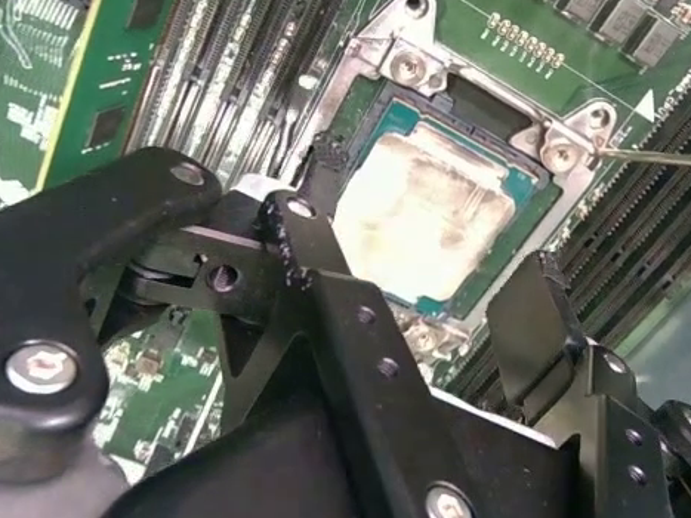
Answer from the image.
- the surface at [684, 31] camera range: 13.7 centimeters
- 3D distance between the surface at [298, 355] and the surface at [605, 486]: 4.8 centimeters
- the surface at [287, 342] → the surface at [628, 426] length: 5.7 centimeters
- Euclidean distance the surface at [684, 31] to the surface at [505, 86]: 4.5 centimeters
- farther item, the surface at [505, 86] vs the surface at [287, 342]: The surface at [505, 86]
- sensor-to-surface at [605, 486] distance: 7.6 centimeters
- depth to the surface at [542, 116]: 14.5 centimeters
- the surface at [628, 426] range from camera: 9.1 centimeters
